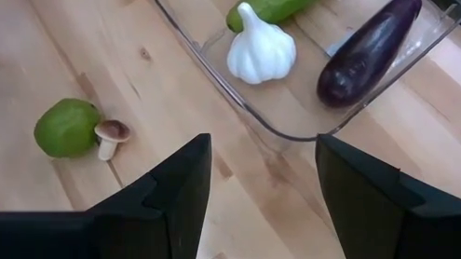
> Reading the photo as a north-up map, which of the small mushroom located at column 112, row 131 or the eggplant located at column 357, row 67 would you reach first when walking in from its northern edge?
the eggplant
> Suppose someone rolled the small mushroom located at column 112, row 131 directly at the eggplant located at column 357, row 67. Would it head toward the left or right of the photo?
right
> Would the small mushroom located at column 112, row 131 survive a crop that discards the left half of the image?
no
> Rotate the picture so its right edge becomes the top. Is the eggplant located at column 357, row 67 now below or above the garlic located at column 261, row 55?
above
